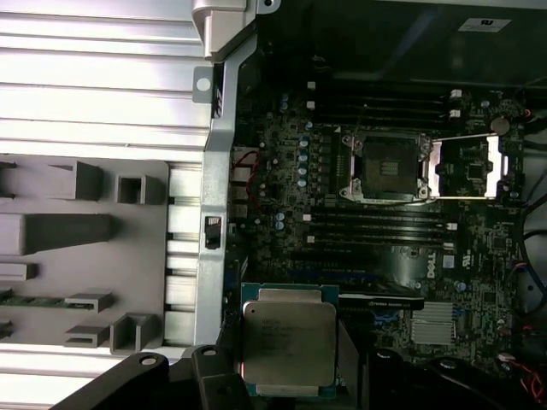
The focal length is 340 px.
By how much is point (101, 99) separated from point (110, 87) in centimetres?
1.7

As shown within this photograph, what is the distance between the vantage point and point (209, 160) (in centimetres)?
20.6

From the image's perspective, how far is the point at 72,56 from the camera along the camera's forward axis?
0.378 m

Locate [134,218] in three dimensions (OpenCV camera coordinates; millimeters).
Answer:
(-151, 8, 371)

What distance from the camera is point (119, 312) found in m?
0.371

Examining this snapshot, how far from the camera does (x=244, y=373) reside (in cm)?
15.4

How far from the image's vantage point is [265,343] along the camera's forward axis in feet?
0.506

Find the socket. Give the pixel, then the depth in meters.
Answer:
(385,166), 0.354 meters

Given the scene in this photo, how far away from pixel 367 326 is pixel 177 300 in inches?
8.10

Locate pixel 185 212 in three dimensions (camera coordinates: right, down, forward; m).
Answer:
(-0.096, 0.001, 0.375)

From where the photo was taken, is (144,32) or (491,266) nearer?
(491,266)

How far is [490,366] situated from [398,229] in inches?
6.91

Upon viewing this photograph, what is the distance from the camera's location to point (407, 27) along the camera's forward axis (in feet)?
0.845

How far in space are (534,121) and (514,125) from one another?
34 millimetres

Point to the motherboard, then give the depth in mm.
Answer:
[479, 282], 355 mm

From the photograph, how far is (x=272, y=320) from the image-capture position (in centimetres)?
15.4

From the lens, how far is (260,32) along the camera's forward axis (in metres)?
0.228

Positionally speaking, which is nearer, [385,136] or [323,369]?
[323,369]
